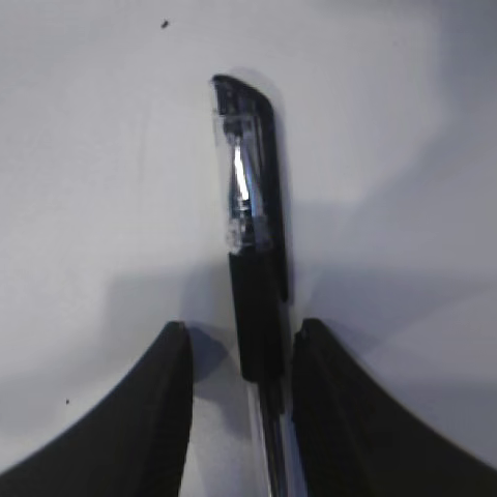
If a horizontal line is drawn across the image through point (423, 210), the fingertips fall below it.
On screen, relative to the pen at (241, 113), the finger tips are lower.
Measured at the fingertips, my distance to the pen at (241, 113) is 52 millimetres.
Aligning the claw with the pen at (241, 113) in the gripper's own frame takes 1 millimetre right and 50 millimetres up.
